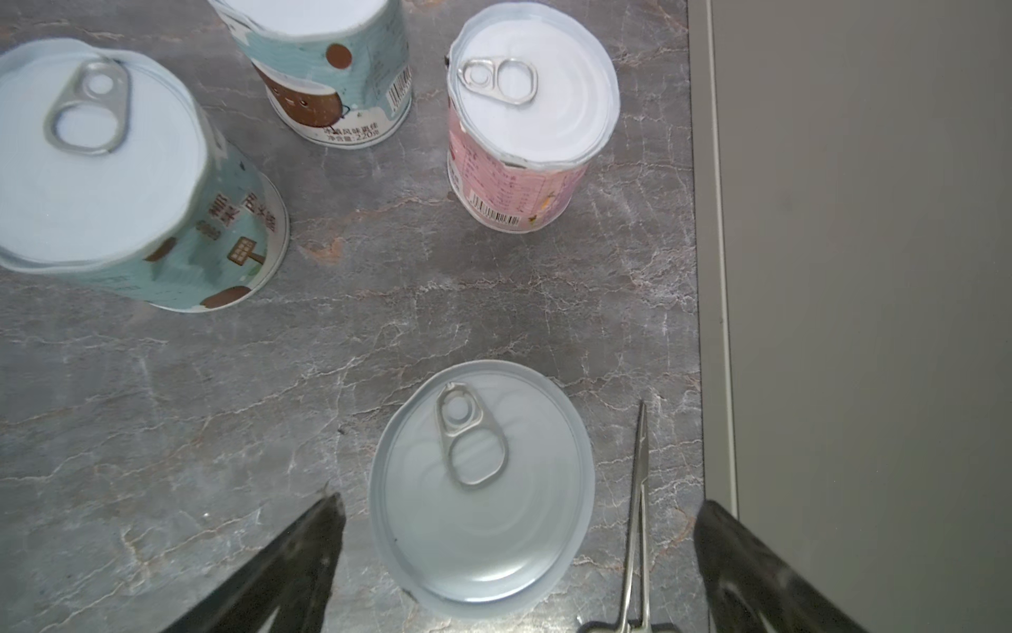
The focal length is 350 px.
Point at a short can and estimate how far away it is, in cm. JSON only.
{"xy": [481, 494], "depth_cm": 11.7}
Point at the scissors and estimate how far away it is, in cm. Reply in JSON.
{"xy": [638, 494], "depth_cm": 18.6}
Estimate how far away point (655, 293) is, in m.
0.211
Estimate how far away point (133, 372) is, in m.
0.155
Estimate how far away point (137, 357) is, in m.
0.156
